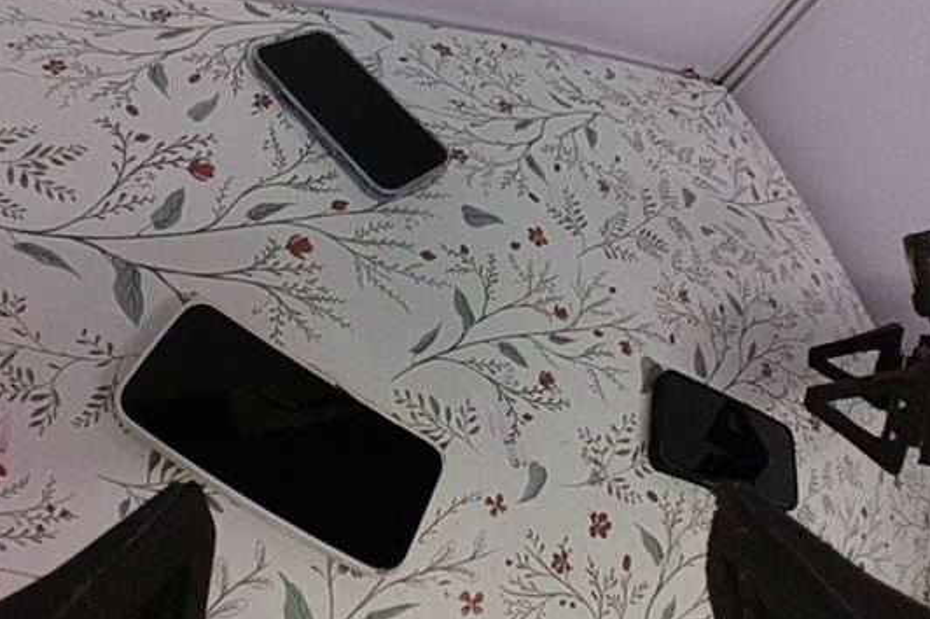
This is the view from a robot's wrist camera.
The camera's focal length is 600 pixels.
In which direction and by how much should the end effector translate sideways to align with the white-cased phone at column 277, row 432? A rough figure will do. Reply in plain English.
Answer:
Roughly 0.08 metres left for the white-cased phone at column 277, row 432.
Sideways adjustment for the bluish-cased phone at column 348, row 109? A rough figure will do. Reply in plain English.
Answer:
Just about 0.07 metres left.
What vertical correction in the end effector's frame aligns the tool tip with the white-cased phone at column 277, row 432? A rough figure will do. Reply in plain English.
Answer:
For the arm to point straight at the white-cased phone at column 277, row 432, its up/down shift in the gripper frame is 0.10 metres down.
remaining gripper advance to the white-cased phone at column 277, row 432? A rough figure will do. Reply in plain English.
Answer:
Approximately 0.12 metres.
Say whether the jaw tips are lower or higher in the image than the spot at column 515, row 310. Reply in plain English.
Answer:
The jaw tips are lower in the image.
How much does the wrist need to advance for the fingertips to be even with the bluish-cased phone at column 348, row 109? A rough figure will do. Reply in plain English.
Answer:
Still 0.32 metres.
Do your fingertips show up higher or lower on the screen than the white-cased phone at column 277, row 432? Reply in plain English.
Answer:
In the frame, the fingertips appear lower than the white-cased phone at column 277, row 432.
